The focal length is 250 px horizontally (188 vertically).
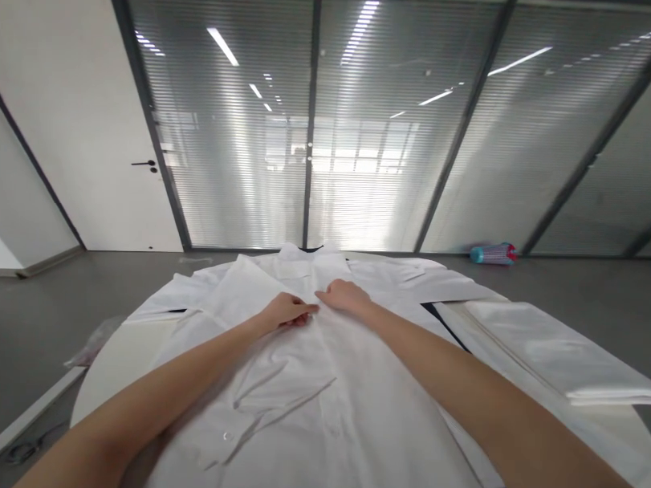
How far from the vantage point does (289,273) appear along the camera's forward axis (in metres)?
0.618

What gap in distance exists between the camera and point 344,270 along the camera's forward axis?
0.652 m

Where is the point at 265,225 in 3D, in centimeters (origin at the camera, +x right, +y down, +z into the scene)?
(-114.5, -45.7, 476.5)

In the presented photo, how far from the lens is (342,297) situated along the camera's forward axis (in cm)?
44.9

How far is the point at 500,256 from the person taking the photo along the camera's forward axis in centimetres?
247.5

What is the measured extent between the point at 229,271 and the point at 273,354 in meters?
0.312

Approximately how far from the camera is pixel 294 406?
0.288m

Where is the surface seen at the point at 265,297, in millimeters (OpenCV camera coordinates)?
(-131, 154, 529)

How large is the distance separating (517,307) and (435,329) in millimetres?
189

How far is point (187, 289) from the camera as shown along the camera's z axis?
0.536 meters

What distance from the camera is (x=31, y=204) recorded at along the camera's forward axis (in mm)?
1867

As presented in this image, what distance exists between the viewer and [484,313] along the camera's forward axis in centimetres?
49.6

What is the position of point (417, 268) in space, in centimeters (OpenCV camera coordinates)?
(23.8, 8.8, 68.0)

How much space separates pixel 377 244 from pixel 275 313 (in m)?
2.499

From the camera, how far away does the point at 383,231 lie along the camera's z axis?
3.072m

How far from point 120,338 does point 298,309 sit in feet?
1.004
